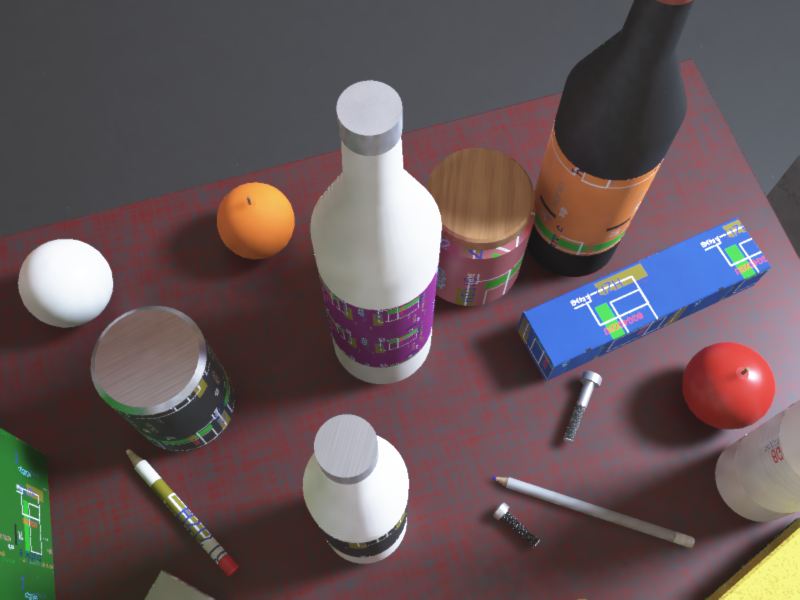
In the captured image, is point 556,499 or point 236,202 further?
point 236,202

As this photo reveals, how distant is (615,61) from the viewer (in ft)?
1.599

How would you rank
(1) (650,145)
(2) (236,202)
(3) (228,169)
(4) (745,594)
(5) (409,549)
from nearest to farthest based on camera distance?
(1) (650,145) < (4) (745,594) < (5) (409,549) < (2) (236,202) < (3) (228,169)

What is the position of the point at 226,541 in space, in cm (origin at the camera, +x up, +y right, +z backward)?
(-17.1, -12.3, -60.8)

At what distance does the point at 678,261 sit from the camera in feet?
2.141

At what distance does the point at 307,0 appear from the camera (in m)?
1.944

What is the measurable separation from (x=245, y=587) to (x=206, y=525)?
0.052 metres

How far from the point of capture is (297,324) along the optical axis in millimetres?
672

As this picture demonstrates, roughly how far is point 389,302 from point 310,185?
245mm

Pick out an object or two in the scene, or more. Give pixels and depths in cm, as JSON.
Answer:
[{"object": "box", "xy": [641, 298], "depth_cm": 64.1}, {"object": "ball", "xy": [65, 283], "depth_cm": 61.8}]

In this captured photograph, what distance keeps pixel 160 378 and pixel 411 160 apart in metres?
0.300

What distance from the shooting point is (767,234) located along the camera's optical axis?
2.306 ft

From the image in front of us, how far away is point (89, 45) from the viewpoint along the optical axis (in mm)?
1895

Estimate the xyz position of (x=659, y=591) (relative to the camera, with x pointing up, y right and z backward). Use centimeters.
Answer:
(-20.2, 18.0, -59.5)

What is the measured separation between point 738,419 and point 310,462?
30.9 centimetres

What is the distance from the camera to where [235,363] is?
2.164 feet

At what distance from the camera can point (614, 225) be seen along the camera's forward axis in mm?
611
